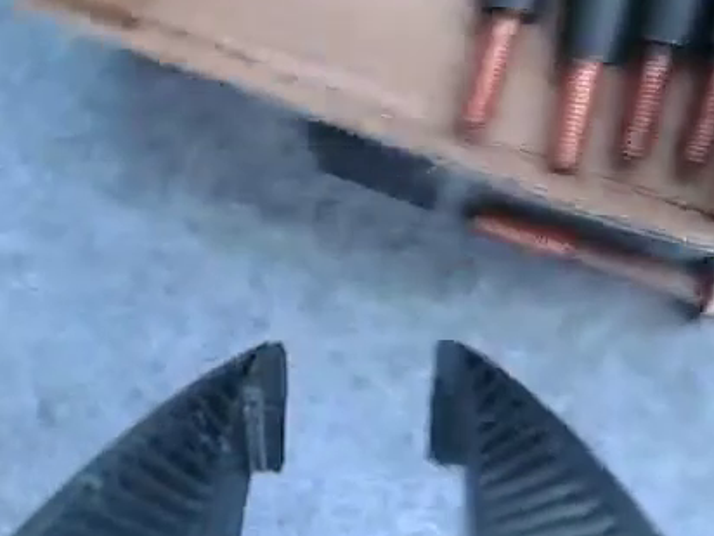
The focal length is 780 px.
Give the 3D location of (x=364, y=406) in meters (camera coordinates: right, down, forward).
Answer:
(0.002, 0.042, 0.241)

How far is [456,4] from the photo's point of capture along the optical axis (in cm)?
21.9

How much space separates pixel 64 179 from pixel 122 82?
1.37 inches

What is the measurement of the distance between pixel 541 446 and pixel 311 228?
0.141 m

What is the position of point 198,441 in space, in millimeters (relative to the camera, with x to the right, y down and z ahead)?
(-19, 21, 99)

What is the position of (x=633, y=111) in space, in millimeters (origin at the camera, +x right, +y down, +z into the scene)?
(76, -43, 211)

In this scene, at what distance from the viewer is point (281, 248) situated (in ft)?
0.778

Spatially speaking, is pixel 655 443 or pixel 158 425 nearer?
pixel 158 425

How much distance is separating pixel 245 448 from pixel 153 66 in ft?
0.519

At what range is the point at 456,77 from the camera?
222mm

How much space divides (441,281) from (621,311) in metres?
0.053

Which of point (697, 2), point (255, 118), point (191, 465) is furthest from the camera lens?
point (255, 118)

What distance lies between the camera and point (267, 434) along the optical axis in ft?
0.361

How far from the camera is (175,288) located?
0.244 meters

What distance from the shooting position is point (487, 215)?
22.3cm

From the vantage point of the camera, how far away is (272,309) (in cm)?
24.0

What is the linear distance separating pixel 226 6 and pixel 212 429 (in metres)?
0.160

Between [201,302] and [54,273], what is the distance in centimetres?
4.7

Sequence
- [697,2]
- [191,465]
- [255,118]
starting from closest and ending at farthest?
[191,465] < [697,2] < [255,118]

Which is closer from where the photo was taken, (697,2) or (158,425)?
(158,425)

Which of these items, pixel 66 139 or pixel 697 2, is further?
pixel 66 139

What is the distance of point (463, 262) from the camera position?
0.230 metres

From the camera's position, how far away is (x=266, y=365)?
11.4 centimetres
